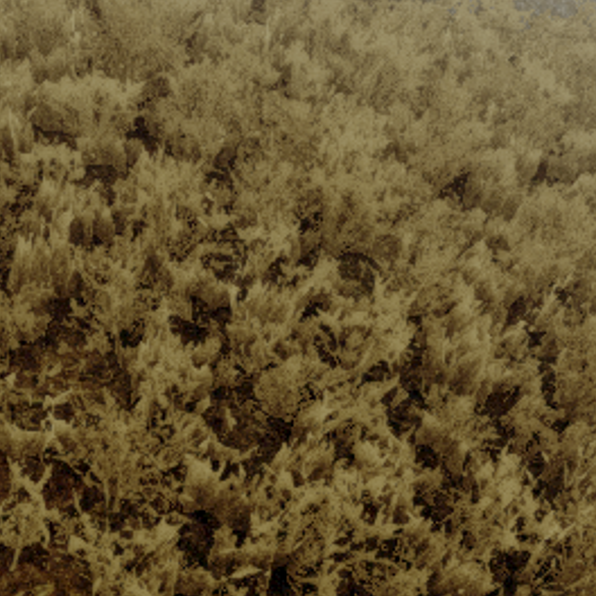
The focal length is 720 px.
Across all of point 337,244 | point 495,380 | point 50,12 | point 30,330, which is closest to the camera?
point 30,330

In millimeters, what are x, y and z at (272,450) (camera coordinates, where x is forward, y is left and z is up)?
(3695, 130, -783)

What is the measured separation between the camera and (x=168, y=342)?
354 cm

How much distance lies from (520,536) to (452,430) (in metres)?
0.65

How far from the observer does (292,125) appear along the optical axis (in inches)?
189

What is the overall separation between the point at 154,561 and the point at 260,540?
0.44m

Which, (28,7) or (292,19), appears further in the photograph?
(292,19)

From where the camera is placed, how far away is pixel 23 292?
12.3 ft

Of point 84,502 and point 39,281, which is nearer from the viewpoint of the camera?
point 84,502

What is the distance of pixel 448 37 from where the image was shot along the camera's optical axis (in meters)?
7.02

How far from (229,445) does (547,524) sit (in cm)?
158

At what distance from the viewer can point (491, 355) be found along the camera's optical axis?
13.3ft

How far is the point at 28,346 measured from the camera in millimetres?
3721

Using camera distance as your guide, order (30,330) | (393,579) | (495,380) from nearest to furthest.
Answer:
(393,579) < (30,330) < (495,380)

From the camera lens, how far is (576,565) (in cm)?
340

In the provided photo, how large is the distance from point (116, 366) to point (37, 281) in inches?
24.5

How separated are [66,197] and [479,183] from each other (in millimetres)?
3131

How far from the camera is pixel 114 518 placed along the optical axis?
3.23m

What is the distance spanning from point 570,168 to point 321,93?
2398 millimetres

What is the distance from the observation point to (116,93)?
4631 mm

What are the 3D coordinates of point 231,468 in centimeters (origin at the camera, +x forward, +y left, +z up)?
(356, 32, -84)

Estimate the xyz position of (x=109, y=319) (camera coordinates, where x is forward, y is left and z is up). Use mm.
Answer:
(3810, 982, -115)

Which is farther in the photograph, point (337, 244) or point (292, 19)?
point (292, 19)
